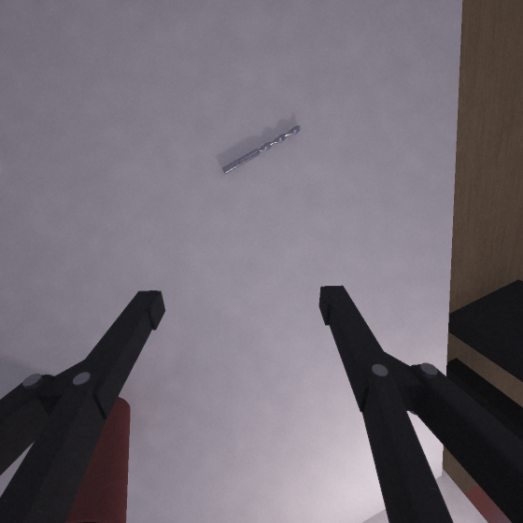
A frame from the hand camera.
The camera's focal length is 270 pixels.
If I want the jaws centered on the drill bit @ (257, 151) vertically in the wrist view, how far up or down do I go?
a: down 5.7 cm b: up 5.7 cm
b

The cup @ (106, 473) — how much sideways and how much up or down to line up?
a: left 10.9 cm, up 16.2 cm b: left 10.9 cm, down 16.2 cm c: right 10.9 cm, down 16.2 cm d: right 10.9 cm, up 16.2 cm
b

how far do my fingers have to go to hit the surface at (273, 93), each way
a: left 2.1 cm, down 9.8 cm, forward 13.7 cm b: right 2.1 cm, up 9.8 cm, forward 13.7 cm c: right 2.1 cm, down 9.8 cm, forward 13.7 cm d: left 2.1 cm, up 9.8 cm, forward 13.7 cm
b

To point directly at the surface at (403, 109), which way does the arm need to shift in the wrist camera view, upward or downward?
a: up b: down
a

